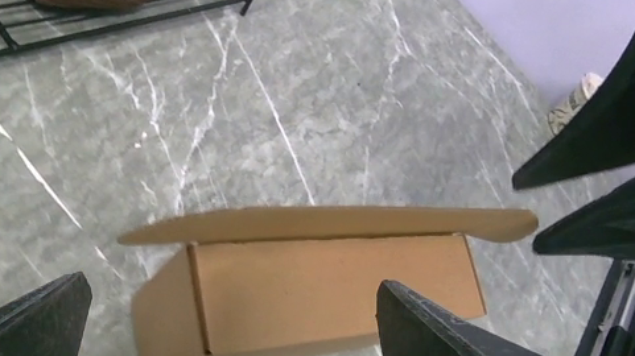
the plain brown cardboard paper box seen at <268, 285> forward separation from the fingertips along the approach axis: 5.0 cm.
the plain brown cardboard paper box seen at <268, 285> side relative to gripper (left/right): Right.
